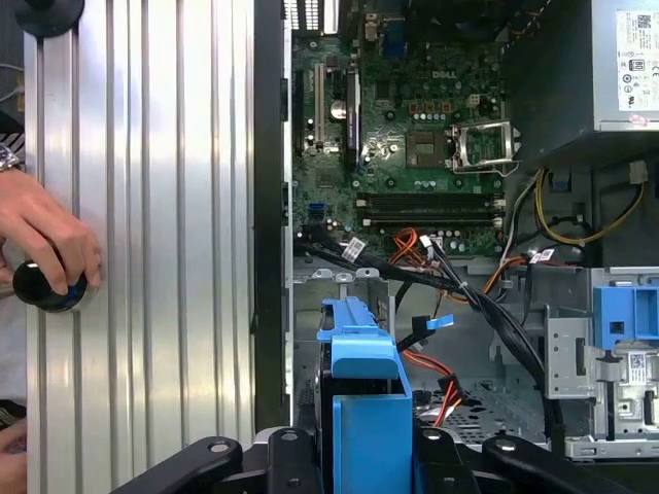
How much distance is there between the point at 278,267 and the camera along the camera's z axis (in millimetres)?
289

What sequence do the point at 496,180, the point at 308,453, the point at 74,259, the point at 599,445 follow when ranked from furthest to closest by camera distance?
1. the point at 496,180
2. the point at 74,259
3. the point at 599,445
4. the point at 308,453

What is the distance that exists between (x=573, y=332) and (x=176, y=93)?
460 millimetres

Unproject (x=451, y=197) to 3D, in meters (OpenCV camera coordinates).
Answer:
(0.136, -0.059, 0.445)

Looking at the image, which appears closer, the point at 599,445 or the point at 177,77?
the point at 599,445

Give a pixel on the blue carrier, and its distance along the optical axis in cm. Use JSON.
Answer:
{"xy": [359, 381], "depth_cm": 11.5}

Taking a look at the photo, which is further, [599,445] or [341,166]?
[341,166]

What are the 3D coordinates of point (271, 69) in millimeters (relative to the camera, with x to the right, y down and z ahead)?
(-40, -130, 290)

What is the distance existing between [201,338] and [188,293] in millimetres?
52

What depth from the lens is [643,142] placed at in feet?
1.13

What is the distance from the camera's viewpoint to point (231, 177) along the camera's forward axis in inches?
18.42

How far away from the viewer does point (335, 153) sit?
0.45 metres

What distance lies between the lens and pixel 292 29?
0.44m

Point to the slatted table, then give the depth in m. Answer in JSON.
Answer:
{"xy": [154, 258], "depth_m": 0.462}

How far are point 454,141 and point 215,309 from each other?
0.33 metres

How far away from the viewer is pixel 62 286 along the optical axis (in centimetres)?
40.2

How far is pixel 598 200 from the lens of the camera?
0.46 meters

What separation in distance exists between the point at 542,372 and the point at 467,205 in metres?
0.19

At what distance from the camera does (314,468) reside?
0.309 ft
